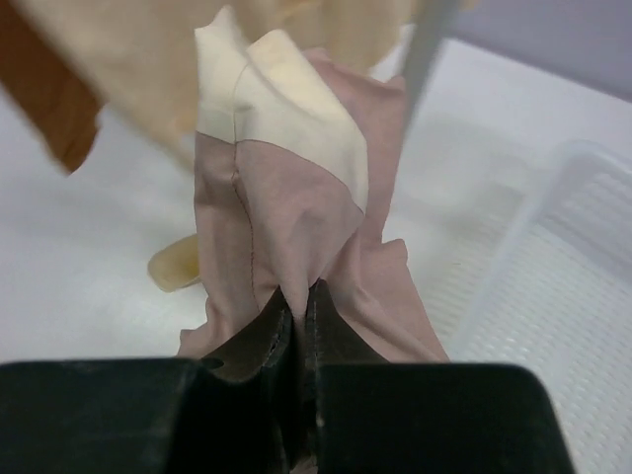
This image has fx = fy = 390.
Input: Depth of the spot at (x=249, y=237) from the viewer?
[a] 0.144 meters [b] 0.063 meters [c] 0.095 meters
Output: [a]
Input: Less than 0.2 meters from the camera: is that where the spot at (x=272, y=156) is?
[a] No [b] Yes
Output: [b]
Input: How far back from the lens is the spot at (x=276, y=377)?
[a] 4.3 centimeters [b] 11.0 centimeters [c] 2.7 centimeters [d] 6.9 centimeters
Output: [d]
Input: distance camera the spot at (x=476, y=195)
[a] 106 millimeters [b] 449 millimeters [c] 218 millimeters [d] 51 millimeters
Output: [b]
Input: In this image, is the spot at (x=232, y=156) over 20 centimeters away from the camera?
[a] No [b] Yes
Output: [a]
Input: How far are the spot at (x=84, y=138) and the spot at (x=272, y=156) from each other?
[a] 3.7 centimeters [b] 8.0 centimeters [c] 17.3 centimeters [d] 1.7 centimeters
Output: [c]
